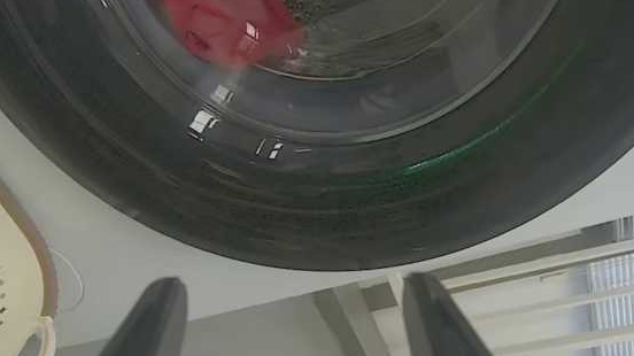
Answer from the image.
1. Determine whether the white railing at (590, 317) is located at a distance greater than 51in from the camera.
yes
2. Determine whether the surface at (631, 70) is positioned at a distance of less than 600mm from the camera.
yes
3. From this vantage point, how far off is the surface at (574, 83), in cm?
35.4cm
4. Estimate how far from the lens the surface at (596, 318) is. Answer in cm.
180.0cm
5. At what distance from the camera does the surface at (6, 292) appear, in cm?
47.9cm
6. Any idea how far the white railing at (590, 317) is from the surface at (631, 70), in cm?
170.8cm
